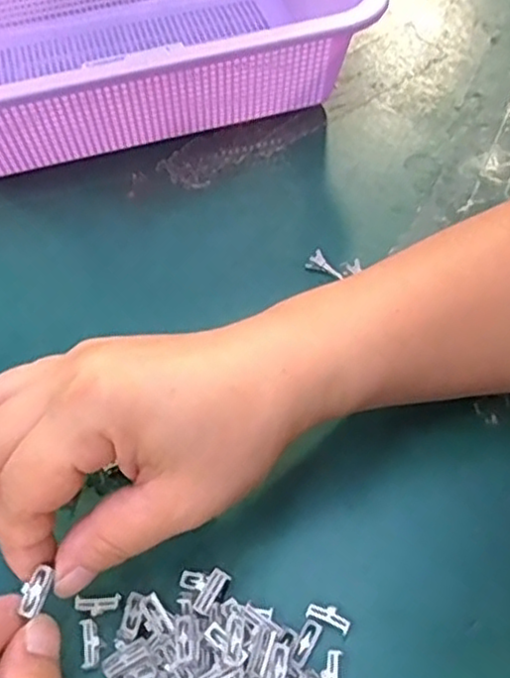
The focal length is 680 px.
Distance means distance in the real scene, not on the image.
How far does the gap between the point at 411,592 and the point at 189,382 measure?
0.124m

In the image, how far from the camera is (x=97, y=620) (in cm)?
25.6

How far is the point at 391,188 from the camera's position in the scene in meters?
0.374

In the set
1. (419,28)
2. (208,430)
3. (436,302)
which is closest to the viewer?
(208,430)

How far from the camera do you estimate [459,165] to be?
380 mm

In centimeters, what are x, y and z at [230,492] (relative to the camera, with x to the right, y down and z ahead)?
(-0.8, 4.9, 21.9)

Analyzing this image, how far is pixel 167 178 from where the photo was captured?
385 mm

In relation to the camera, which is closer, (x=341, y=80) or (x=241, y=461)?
(x=241, y=461)

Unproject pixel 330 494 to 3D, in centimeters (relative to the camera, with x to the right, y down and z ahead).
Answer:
(3.1, 6.3, 27.8)

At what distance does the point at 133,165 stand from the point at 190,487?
236mm

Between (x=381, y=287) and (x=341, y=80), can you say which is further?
(x=341, y=80)

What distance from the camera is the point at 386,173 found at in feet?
1.252

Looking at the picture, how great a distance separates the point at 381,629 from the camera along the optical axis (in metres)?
0.250

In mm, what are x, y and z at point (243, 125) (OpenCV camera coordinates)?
(-7, -127, 406)

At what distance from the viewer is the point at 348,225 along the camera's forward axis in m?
0.361

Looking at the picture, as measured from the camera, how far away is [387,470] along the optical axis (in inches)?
11.22

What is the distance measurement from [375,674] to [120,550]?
0.103 metres

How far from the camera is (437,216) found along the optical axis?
1.180 ft

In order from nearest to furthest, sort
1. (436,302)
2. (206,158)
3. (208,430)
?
(208,430) < (436,302) < (206,158)

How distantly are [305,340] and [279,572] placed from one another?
9.6 centimetres

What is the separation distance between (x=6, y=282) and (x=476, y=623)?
26.7cm

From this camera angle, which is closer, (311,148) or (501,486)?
(501,486)
